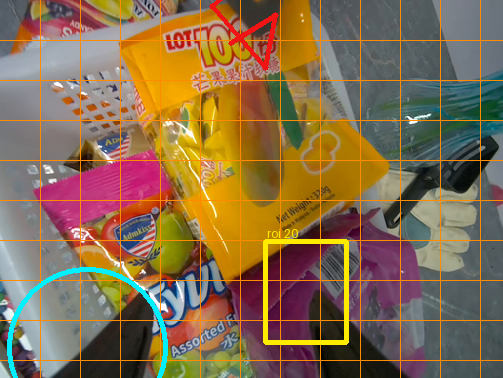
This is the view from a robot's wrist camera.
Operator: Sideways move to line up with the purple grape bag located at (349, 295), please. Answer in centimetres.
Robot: right 8.1 centimeters
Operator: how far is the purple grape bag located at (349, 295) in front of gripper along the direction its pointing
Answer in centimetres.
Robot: approx. 3.5 centimeters
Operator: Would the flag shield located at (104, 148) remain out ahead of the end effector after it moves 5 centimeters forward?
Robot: yes
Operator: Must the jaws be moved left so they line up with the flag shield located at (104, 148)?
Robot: yes
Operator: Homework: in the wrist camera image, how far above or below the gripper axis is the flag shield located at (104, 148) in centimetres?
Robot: up 3.5 centimeters
